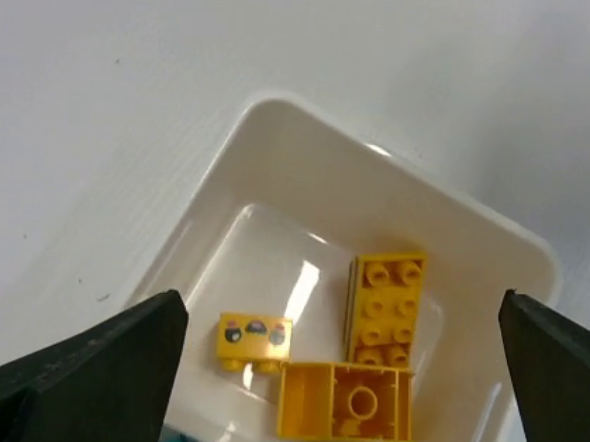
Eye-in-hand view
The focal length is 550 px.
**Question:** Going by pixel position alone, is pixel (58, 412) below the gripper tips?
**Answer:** Yes.

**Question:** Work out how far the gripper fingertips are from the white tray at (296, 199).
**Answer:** 4.9 inches.

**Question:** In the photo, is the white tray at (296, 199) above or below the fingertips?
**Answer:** Above.

